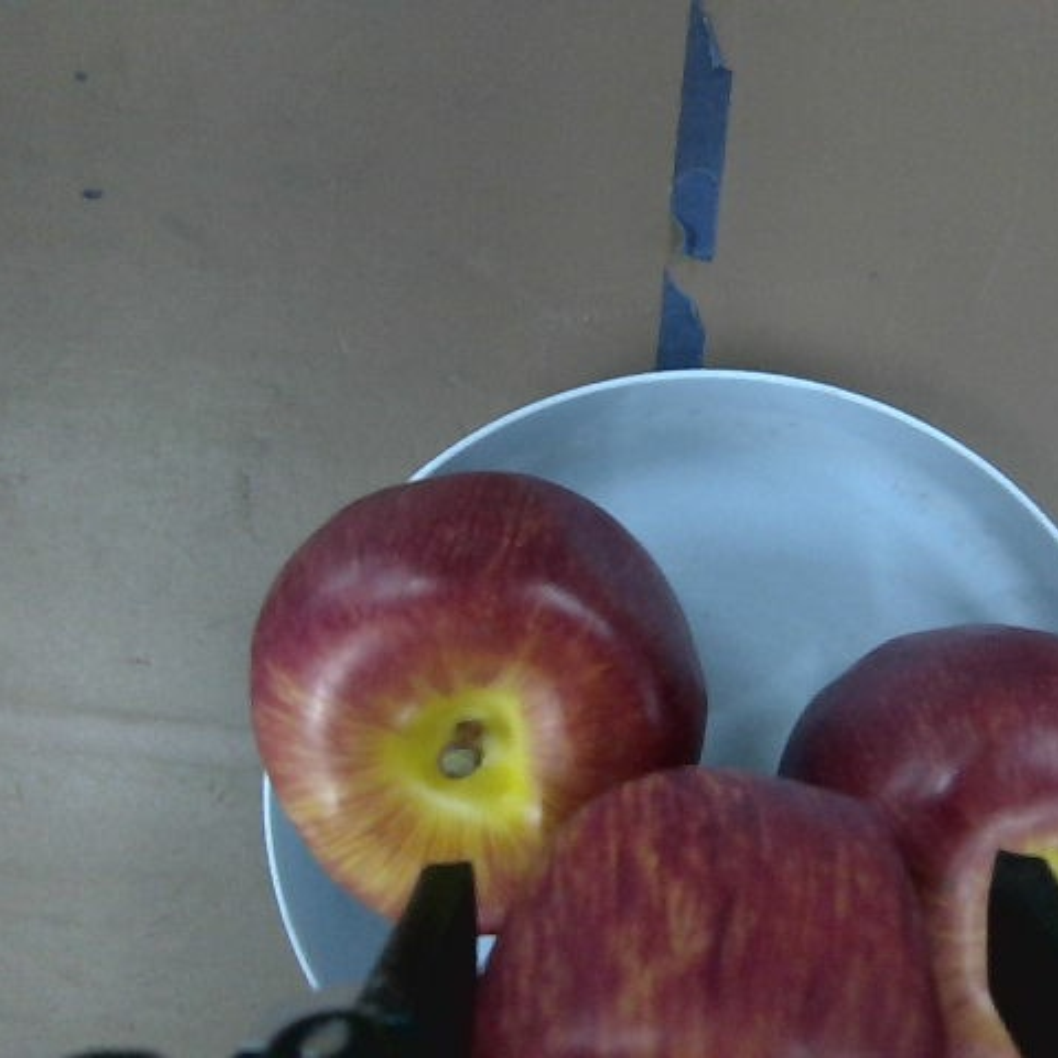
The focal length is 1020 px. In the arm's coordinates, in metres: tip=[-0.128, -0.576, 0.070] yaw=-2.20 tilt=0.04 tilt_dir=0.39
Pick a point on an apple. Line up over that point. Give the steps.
Apple: pixel (702, 915)
Going straight down, the gripper lands at: (718, 775)
Offset right in the picture ≈ -0.004 m
Offset up in the picture ≈ 0.018 m, after correcting for the viewing angle (in raw pixels, the point is below the landing spot)
Picture right, in the arm's axes = (cos(yaw), sin(yaw)) = (cos(-2.20), sin(-2.20)) = (-0.589, -0.808)
Picture up, in the arm's axes = (-sin(yaw), cos(yaw)) = (0.808, -0.589)
Move = offset right * picture right + offset up * picture up = -0.004 * (-0.589, -0.808) + 0.018 * (0.808, -0.589) = (0.017, -0.007) m
New position = tip + move = (-0.128, -0.576) + (0.017, -0.007) = (-0.111, -0.583) m
Length of the move = sqrt(0.017^2 + (-0.007)^2) = 0.018 m
Already lined up (within 0.02 m)? 0.018 < 0.02, so yes
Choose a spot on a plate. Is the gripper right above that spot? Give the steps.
Plate: pixel (825, 497)
Going straight down, the gripper lands at: (718, 775)
Offset right in the picture ≈ 0.023 m
Offset up in the picture ≈ 0.061 m
Picture right, in the arm's axes = (cos(yaw), sin(yaw)) = (cos(-2.20), sin(-2.20)) = (-0.589, -0.808)
Picture up, in the arm's axes = (-sin(yaw), cos(yaw)) = (0.808, -0.589)
Move = offset right * picture right + offset up * picture up = 0.023 * (-0.589, -0.808) + 0.061 * (0.808, -0.589) = (0.036, -0.055) m
New position = tip + move = (-0.128, -0.576) + (0.036, -0.055) = (-0.092, -0.631) m
Length of the move = sqrt(0.036^2 + (-0.055)^2) = 0.066 m
Lined up (within 0.02 m)? 0.066 >= 0.02, so no
